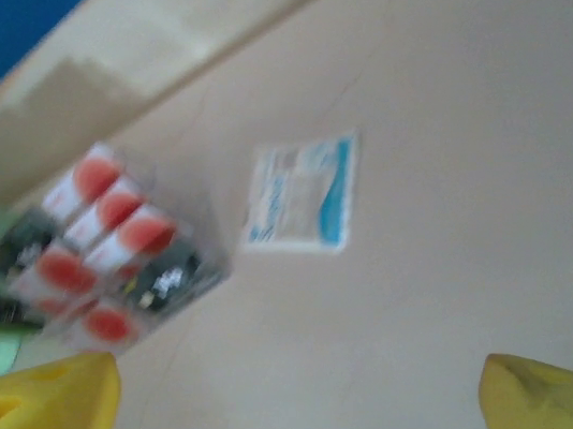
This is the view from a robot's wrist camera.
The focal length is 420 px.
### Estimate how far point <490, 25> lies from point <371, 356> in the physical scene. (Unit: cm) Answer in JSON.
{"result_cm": 24.6}

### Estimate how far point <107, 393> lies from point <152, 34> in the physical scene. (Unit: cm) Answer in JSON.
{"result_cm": 44.3}

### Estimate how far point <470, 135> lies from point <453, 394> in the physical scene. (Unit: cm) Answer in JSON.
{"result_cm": 16.5}

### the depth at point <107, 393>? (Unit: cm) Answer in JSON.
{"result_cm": 9.0}

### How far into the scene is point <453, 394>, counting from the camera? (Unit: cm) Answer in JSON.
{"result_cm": 24.1}

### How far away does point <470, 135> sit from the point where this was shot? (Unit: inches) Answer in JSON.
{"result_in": 11.1}

